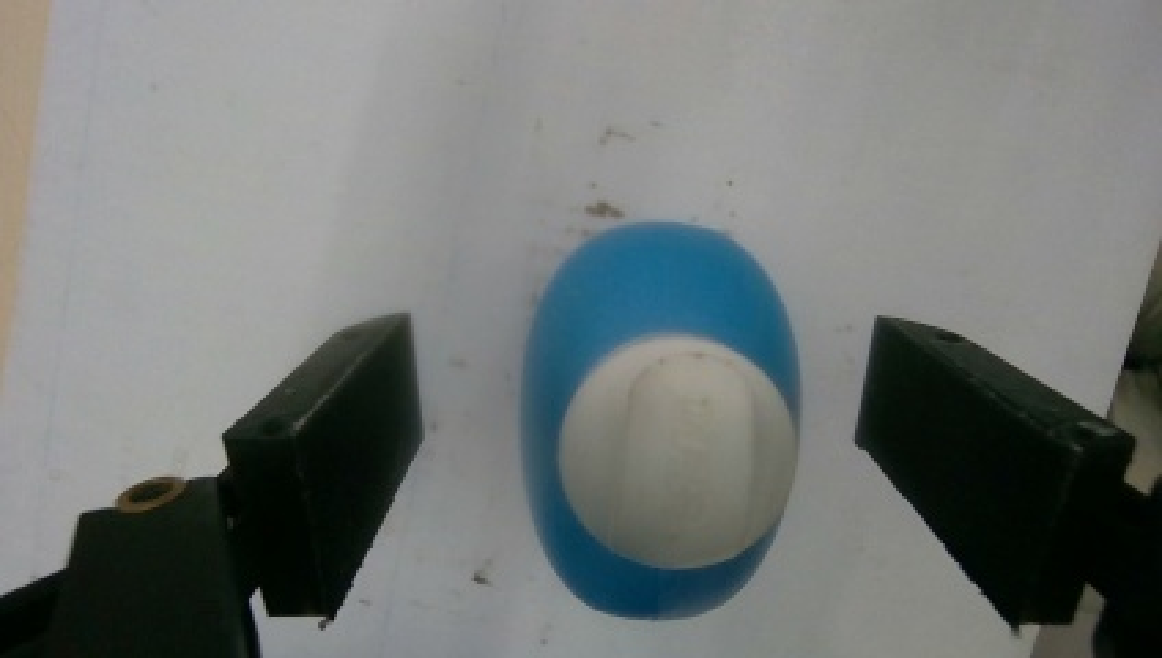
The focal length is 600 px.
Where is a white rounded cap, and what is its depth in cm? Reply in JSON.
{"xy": [675, 459], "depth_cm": 7.3}
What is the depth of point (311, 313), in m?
0.27
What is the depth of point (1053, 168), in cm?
25.4
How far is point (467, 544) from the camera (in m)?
0.28
